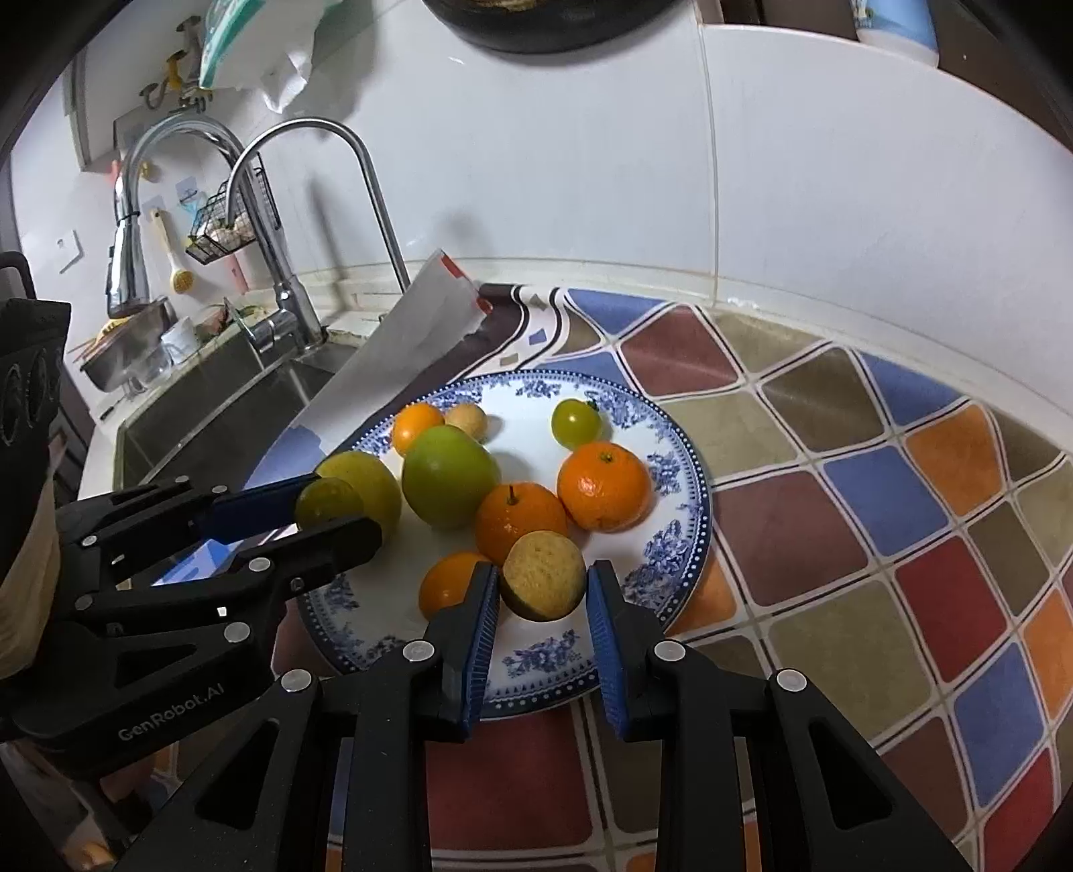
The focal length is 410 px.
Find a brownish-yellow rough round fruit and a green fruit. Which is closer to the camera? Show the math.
Brownish-yellow rough round fruit: at (545, 564), depth ≈ 11.1 cm
Green fruit: at (448, 473), depth ≈ 17.9 cm
Depths: 11.1 < 17.9
Answer: brownish-yellow rough round fruit
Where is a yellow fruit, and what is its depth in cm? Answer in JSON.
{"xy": [363, 470], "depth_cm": 18.4}
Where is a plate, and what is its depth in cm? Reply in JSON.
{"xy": [367, 613], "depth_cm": 16.7}
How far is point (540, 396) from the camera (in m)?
0.262
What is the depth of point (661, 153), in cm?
20.6
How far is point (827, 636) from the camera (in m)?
0.130
